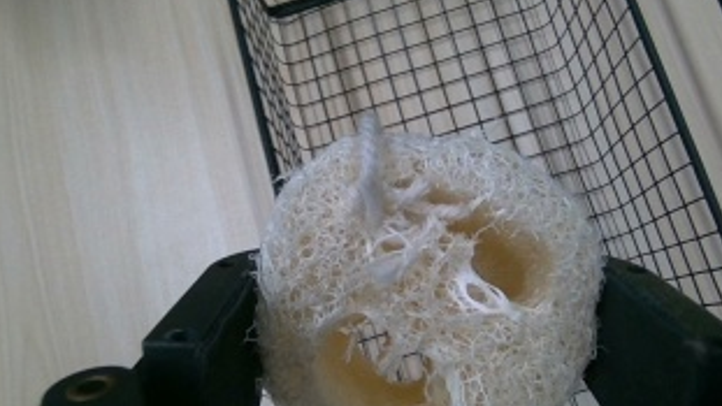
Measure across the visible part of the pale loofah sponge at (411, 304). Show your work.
True span ≈ 5.2 cm
Endpoints: (258, 277), (593, 338)
Span in pixels = √((593 − 258)² + (338 − 277)²) = 341 px
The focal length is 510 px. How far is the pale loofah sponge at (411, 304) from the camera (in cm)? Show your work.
Distance from the camera = focal length × true span / span in pixels = 510 × 5.2 / 341 = 7.8 cm
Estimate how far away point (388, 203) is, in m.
0.071
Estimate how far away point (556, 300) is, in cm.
7.0
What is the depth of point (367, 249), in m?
0.071
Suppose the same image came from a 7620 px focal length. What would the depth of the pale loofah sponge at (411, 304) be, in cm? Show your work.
Distance from the camera = focal length × true span / span in pixels = 7620 × 5.2 / 341 = 116.2 cm
